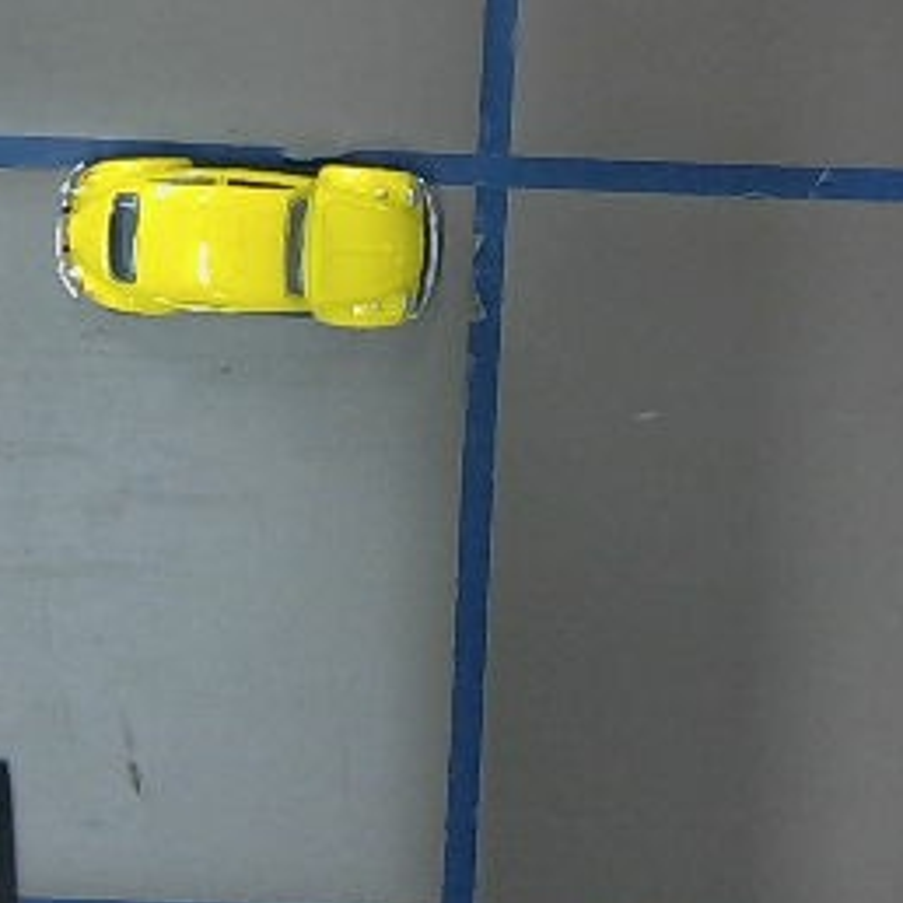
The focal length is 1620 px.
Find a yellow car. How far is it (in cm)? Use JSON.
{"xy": [162, 232], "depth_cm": 46.1}
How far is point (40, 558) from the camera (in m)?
0.506
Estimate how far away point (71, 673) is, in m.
0.508
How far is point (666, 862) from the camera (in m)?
0.511
